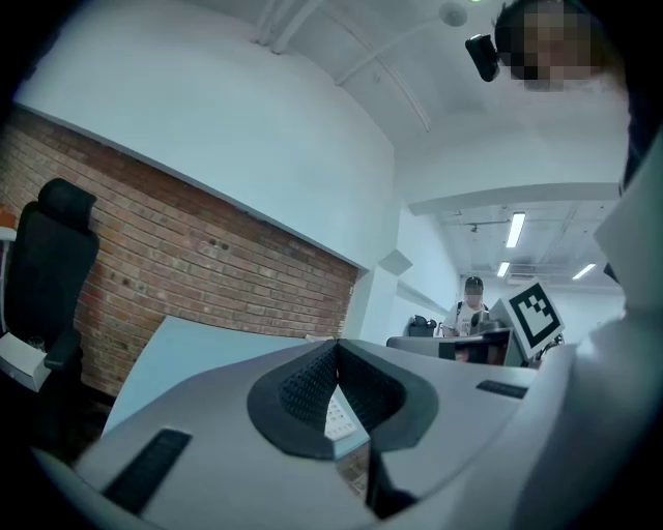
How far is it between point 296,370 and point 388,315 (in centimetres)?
158.4

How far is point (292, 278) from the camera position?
3.395 feet

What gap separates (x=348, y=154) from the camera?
46.39 inches

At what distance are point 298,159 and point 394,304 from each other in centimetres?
191.2

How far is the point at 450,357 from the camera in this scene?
0.115 metres

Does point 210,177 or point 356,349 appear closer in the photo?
point 356,349

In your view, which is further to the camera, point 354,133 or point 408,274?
point 408,274

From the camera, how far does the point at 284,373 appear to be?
6.4 cm

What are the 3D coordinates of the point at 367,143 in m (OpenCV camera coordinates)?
(0.340, -1.234, 1.360)

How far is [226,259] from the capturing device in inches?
30.12

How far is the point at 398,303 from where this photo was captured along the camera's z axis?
2031 mm

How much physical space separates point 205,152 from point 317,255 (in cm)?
93.9

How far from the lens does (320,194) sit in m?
1.003

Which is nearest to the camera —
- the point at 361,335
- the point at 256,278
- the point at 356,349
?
the point at 356,349

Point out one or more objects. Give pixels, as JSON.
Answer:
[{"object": "keypad", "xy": [338, 415]}]

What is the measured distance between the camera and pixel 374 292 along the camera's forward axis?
1.317 meters

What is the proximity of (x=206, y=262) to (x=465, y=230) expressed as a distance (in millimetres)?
4144

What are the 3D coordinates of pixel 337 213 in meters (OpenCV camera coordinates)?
(0.023, -0.358, 1.098)
